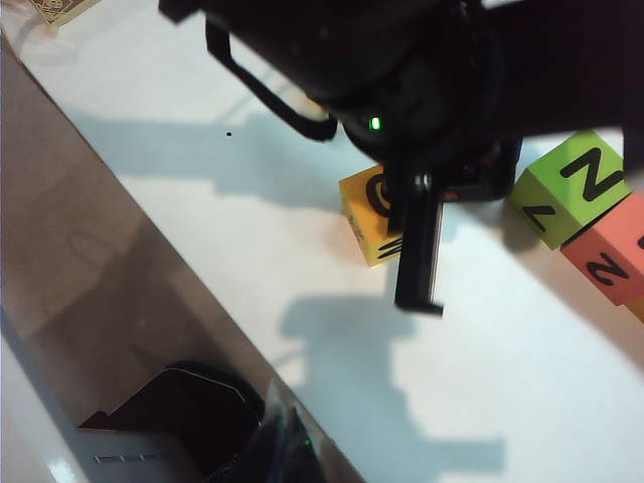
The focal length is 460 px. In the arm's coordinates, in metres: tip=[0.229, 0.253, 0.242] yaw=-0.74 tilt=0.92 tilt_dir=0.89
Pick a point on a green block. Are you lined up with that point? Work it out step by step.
Green block: pixel (574, 183)
Going straight down, the gripper lands at: (339, 416)
Gap right in the picture: about 0.144 m
Gap up in the picture: about 0.136 m
Picture right, in the arm's axes = (cos(yaw), sin(yaw)) = (cos(-0.74), sin(-0.74)) = (0.738, -0.674)
Picture up, in the arm's axes = (-sin(yaw), cos(yaw)) = (0.674, 0.738)
Move = gap right * picture right + gap up * picture up = 0.144 * (0.738, -0.674) + 0.136 * (0.674, 0.738) = (0.198, 0.003) m
Goal = tip + move = (0.229, 0.253) + (0.198, 0.003) = (0.427, 0.256) m
Length of the move = sqrt(0.198^2 + 0.003^2) = 0.198 m
Lined up (within 0.02 m)? 0.198 >= 0.02, so no
